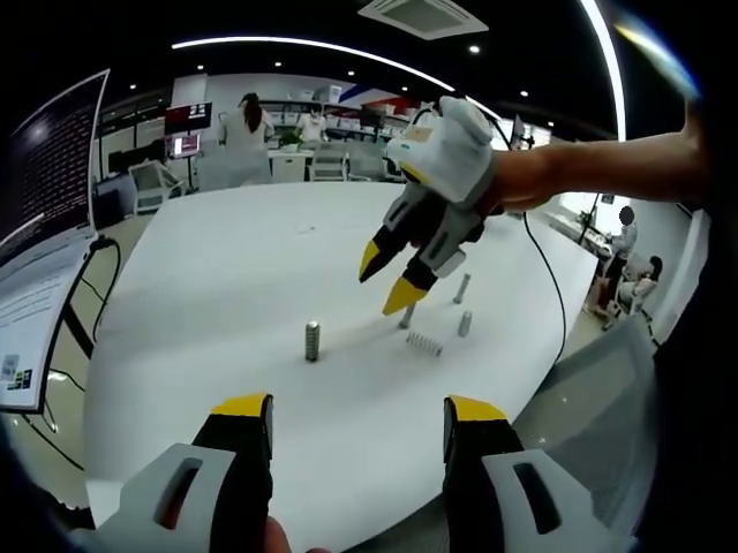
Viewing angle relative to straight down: 58°
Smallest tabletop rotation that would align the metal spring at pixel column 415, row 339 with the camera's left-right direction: 29°
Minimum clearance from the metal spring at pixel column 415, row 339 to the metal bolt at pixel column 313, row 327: 125 mm
